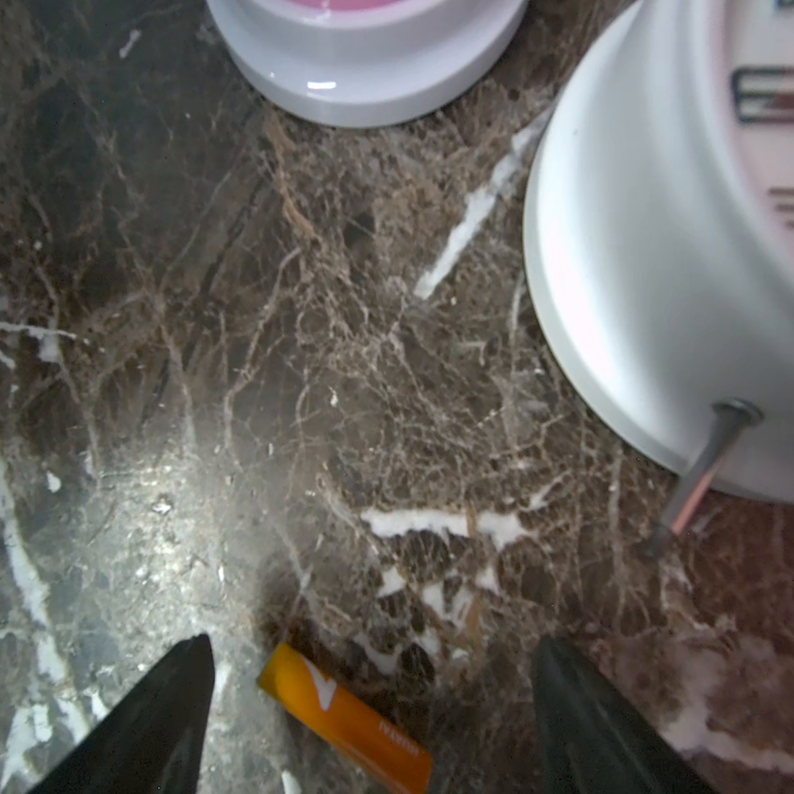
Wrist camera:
Tell me how to nudge the arm so it's aiming right at the clock located at (768, 202). Answer: right by 53 millimeters and up by 84 millimeters
